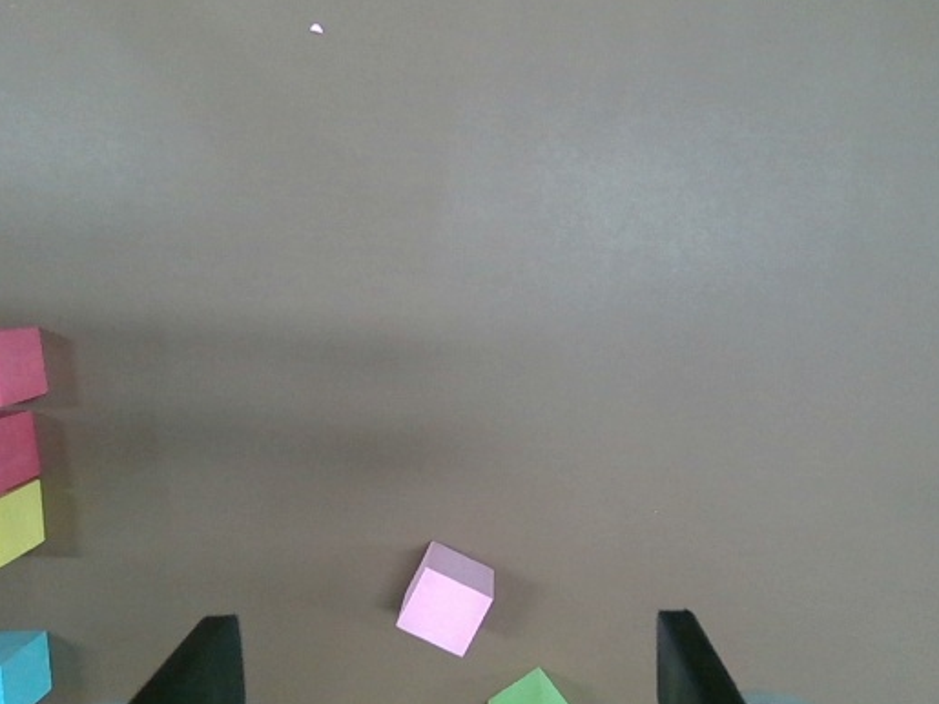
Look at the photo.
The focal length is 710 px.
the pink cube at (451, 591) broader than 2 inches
Yes
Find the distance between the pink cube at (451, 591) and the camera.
The pink cube at (451, 591) sits about 58.2 centimetres away.
